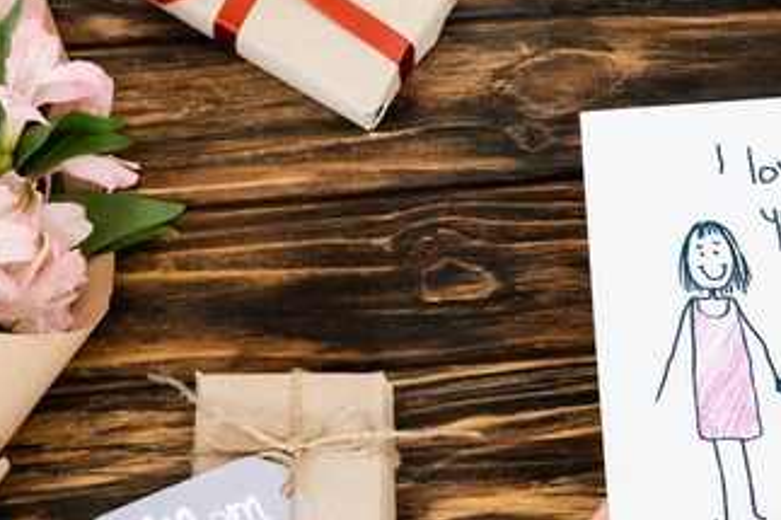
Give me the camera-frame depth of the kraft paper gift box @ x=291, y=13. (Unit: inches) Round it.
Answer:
Maybe 29 inches.
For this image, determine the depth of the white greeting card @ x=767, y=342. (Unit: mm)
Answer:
Maybe 710 millimeters.
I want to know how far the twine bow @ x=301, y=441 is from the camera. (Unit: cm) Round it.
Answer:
70 centimeters or so.
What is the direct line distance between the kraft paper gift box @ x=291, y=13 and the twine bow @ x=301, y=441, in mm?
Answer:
Roughly 197 millimeters in a straight line.
